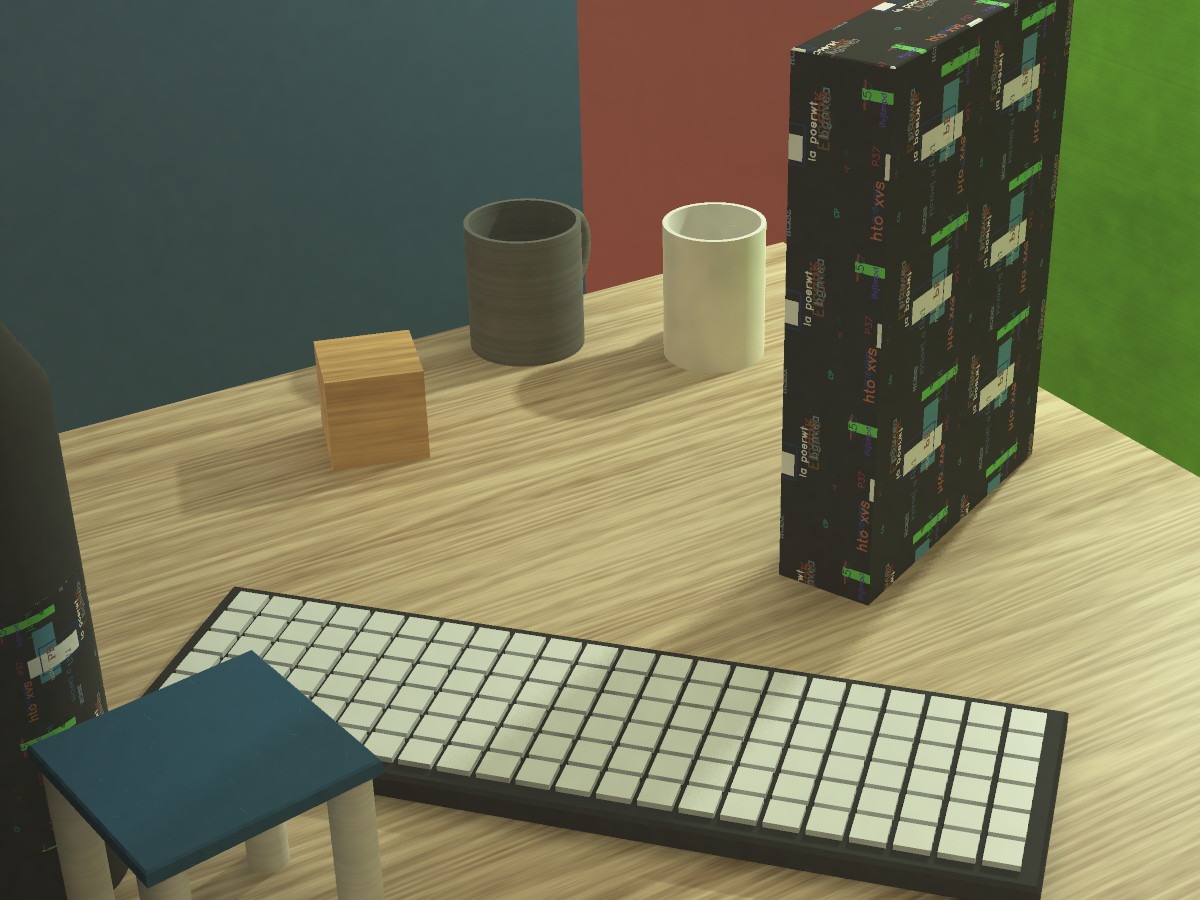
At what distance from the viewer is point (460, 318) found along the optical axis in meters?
1.738

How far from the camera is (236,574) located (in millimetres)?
1079

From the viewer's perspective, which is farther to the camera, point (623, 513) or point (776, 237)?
point (776, 237)

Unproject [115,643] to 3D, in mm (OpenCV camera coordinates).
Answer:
(-251, 100, 1023)

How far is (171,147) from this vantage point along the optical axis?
1.534 m

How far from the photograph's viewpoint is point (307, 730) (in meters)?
0.783

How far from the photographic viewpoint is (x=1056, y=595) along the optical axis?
3.414 feet

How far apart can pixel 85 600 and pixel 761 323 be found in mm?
587

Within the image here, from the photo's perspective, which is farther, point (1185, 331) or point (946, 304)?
point (1185, 331)

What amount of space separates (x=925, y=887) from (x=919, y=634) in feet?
0.650

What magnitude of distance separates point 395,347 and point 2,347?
1.495 ft

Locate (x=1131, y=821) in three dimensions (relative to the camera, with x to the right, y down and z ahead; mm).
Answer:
(237, 166, 880)

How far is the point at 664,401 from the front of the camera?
4.087 feet

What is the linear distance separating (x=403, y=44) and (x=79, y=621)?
89.5cm

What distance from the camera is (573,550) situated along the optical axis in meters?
1.092

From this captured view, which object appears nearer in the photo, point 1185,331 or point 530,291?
point 530,291

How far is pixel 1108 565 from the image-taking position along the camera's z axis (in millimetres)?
1065
